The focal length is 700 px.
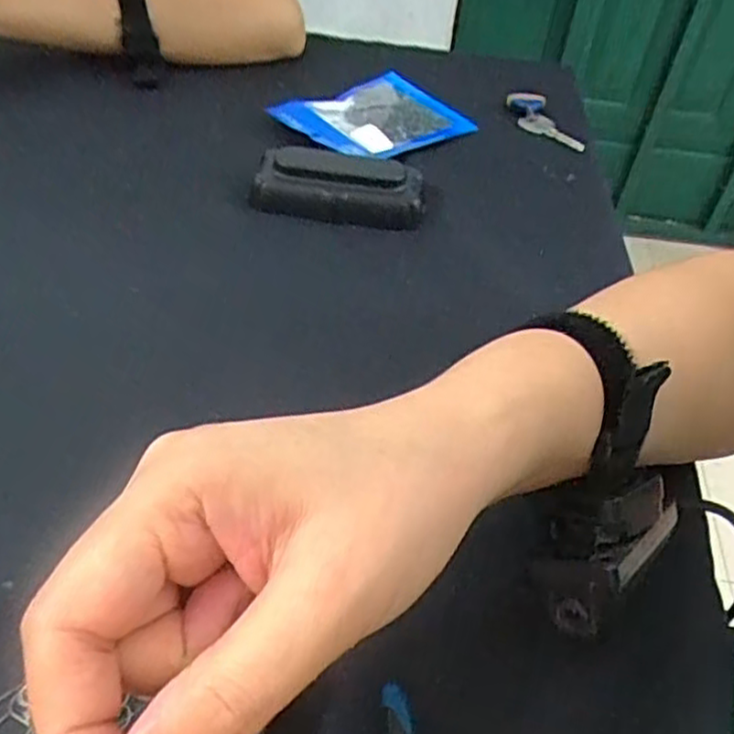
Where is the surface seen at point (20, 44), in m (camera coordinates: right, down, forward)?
(-0.260, -0.242, 0.525)

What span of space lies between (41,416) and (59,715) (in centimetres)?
21.6

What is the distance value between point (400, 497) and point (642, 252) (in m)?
1.636

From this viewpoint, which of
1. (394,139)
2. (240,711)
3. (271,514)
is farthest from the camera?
(394,139)

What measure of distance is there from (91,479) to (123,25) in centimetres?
40.1

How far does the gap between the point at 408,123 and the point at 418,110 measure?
0.026 metres

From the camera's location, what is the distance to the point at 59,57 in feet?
1.744

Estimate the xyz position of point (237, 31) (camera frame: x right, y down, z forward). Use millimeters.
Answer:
(-111, -287, 598)

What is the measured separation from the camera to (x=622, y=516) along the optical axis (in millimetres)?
239

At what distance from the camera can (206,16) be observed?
601 millimetres

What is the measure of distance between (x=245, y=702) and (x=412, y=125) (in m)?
0.474

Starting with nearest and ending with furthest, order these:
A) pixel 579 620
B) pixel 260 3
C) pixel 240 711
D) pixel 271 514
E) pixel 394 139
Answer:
pixel 240 711
pixel 271 514
pixel 579 620
pixel 394 139
pixel 260 3

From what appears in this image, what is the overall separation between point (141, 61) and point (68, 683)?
20.19 inches

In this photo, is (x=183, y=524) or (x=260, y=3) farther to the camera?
(x=260, y=3)

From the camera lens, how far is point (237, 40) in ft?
1.984

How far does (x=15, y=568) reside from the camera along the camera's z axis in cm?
26.4

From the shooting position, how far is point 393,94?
57.9cm

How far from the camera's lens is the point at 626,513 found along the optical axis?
0.785 ft

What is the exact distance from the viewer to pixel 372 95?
1.828ft

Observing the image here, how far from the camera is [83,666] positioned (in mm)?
144

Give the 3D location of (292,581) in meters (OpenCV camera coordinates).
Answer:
(-0.016, 0.046, 0.151)

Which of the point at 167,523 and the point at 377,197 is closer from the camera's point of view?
the point at 167,523
